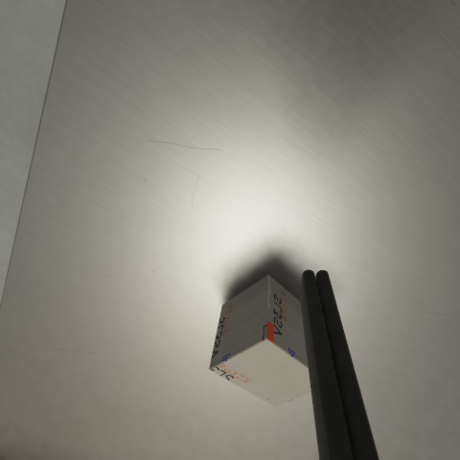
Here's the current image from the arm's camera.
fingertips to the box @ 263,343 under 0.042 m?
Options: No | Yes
No
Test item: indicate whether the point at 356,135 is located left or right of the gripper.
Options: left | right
right
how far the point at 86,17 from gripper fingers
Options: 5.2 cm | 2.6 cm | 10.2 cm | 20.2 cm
20.2 cm
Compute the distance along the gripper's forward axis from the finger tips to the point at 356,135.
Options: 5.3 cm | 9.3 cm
9.3 cm
